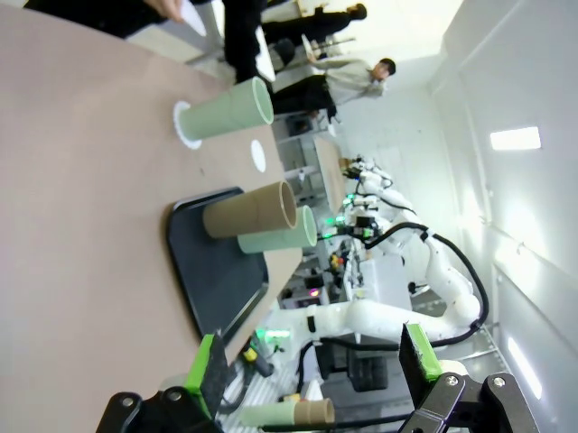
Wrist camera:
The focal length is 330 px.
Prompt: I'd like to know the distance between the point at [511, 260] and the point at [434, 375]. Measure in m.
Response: Roughly 4.007 metres.

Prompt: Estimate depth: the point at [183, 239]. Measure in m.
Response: Roughly 0.523 metres.

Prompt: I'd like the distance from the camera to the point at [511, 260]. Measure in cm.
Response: Roughly 319.1 centimetres.

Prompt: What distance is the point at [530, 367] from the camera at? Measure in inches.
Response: Roughly 107.4 inches.

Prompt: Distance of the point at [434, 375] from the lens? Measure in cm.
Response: Roughly 9.3 centimetres.

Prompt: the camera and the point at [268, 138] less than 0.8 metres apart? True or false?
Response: False.

